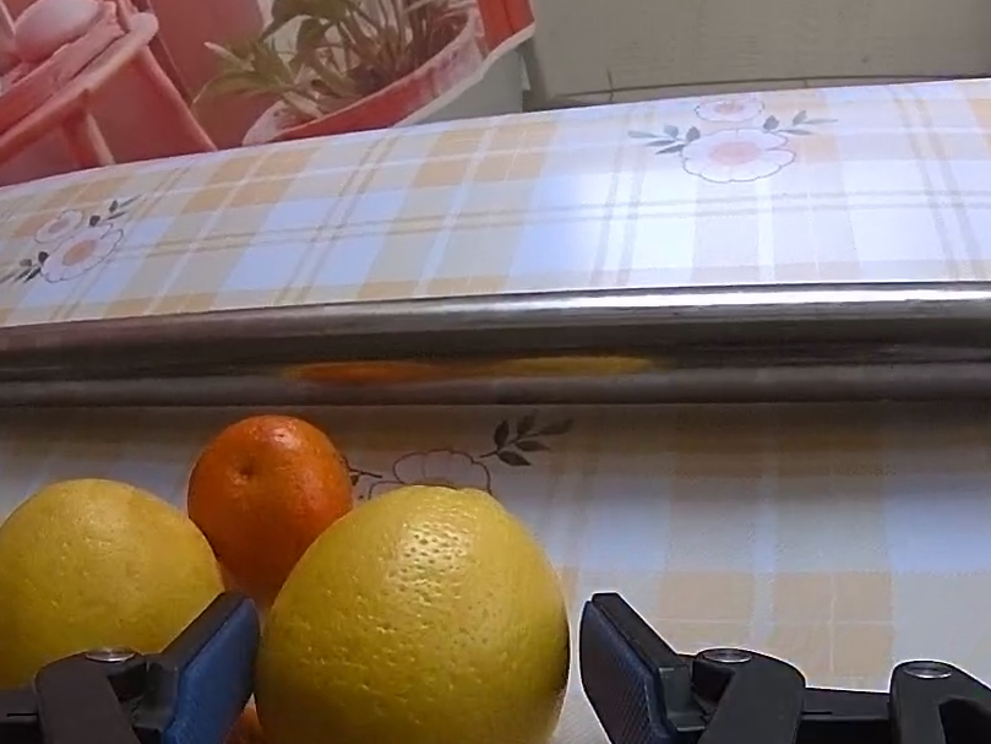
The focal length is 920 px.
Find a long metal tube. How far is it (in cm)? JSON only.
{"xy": [820, 341], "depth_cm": 19.1}
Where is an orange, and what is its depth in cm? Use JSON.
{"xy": [268, 484], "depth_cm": 20.0}
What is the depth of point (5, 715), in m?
0.085
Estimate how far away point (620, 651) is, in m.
0.110
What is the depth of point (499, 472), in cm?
22.2
